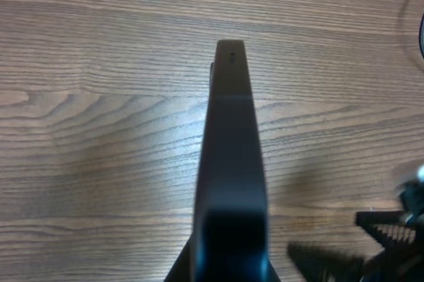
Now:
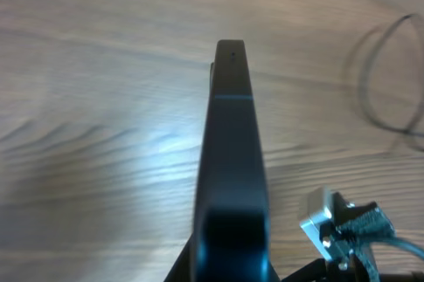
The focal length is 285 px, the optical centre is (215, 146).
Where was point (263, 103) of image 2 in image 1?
[307, 62]
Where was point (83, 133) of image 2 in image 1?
[123, 103]
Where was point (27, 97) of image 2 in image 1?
[67, 70]
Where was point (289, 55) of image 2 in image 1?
[334, 6]
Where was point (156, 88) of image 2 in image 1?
[192, 53]
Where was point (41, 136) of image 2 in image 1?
[84, 108]
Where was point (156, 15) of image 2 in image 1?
out of view
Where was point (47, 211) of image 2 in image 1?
[96, 182]
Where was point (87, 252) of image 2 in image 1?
[136, 220]
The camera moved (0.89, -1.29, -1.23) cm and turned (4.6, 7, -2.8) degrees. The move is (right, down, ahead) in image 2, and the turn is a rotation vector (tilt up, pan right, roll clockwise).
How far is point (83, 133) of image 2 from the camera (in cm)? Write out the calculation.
Same point in image 1: (123, 103)
Lens distortion: small
Without the rotation = (123, 103) rotated by (-4.6, -7, 2.8) degrees = (86, 119)
Shift in y = 119 - 133 = -14 px
Pixels from centre = 119 - 146 = -27 px
Depth = (focal length · move down - pixels from centre · move ahead) / shift = (285 · (-1.29) - (-27) · (-1.23)) / (-14) = (-367.65 - 33.21) / (-14) = -400.86 / (-14) = 28.6 cm
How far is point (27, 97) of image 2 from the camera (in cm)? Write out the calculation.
Same point in image 1: (67, 70)
Lens distortion: small
Without the rotation = (67, 70) rotated by (-4.6, -7, 2.8) degrees = (27, 81)
Shift in y = 81 - 97 = -16 px
Pixels from centre = 81 - 146 = -65 px
Depth = (focal length · move down - pixels from centre · move ahead) / shift = (285 · (-1.29) - (-65) · (-1.23)) / (-16) = (-367.65 - 79.95) / (-16) = -447.6 / (-16) = 28.0 cm
